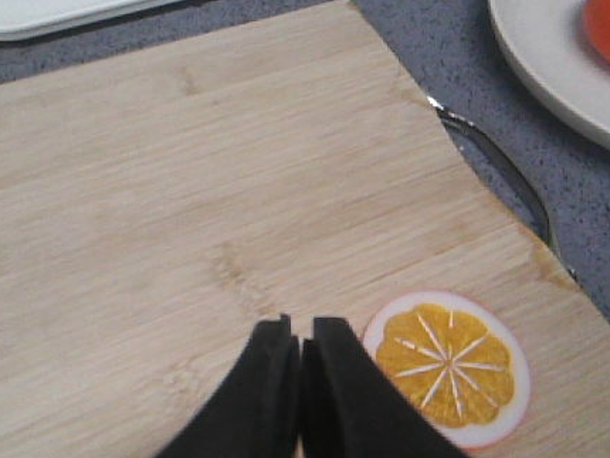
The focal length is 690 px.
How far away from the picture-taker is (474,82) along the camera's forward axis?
349 mm

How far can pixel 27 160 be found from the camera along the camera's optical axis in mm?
276

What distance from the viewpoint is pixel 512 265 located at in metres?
0.271

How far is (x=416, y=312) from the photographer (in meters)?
0.252

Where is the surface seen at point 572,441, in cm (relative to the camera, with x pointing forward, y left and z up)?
(23.5, -8.9, -7.0)

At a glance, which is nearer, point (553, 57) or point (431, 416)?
point (431, 416)

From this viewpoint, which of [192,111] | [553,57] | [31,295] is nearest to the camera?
[31,295]

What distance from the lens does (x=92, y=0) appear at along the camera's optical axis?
348mm

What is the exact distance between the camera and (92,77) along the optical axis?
0.994 feet

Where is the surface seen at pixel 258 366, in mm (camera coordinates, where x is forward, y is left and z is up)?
(104, 7, -20)

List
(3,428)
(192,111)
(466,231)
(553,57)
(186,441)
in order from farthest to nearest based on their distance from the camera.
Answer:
(553,57)
(192,111)
(466,231)
(3,428)
(186,441)

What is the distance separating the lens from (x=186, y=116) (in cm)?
29.6

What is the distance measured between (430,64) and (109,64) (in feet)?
0.519

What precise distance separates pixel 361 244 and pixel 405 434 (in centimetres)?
18.8

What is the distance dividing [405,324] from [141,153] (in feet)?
0.414

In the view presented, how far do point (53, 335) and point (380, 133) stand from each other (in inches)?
6.11

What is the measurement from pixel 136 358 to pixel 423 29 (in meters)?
0.232

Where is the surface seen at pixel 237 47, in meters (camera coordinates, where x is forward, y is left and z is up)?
(0.322, 0.031, 0.085)

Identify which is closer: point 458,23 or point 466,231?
point 466,231

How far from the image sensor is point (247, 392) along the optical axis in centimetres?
9.5

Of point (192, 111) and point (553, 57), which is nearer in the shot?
point (192, 111)

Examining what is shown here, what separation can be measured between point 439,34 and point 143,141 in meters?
0.172

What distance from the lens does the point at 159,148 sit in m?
0.286
